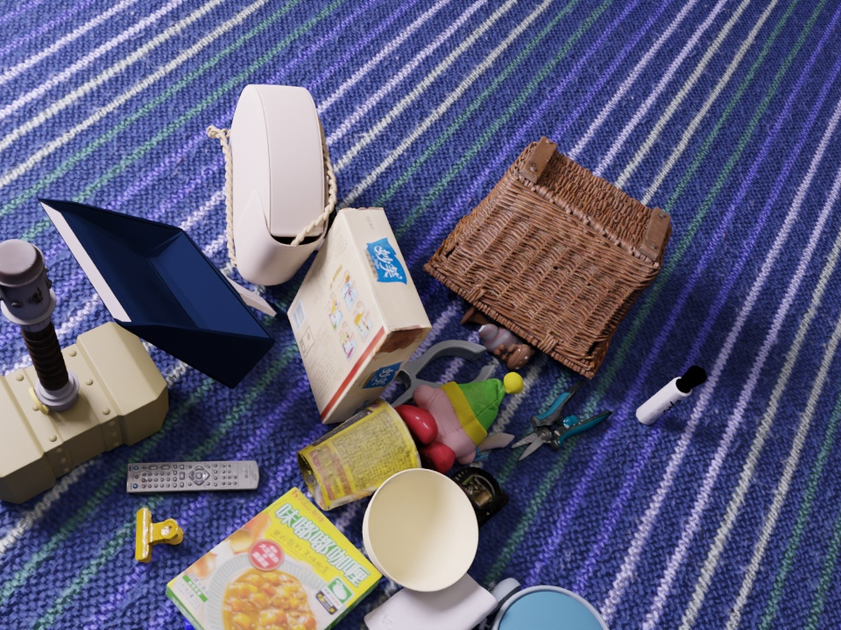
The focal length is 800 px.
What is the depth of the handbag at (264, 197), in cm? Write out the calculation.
Opposite edges: (251, 85), (285, 282)
Physical size across the line of sight ≈ 22.9 cm
Size in the image = √((285 - 251)² + (282 - 85)²) = 200 px
Distance = focal length × physical size / size in the image = 800 × 22.9 / 200 = 91.6 cm
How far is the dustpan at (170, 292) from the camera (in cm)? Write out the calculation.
Opposite edges: (66, 200), (233, 387)
Physical size across the line of sight ≈ 27.2 cm
Size in the image = √((233 - 66)² + (387 - 200)²) = 251 px
Distance = focal length × physical size / size in the image = 800 × 27.2 / 251 = 86.7 cm
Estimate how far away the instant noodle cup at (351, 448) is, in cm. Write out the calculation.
Opposite edges: (306, 485), (407, 427)
Physical size across the line of sight ≈ 12.4 cm
Size in the image = √((407 - 306)² + (485 - 427)²) = 116 px
Distance = focal length × physical size / size in the image = 800 × 12.4 / 116 = 85.5 cm
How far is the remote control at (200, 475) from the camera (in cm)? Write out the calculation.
Opposite edges: (127, 478), (259, 474)
Physical size across the line of sight ≈ 13.9 cm
Size in the image = √((259 - 127)² + (478 - 474)²) = 132 px
Distance = focal length × physical size / size in the image = 800 × 13.9 / 132 = 84.2 cm
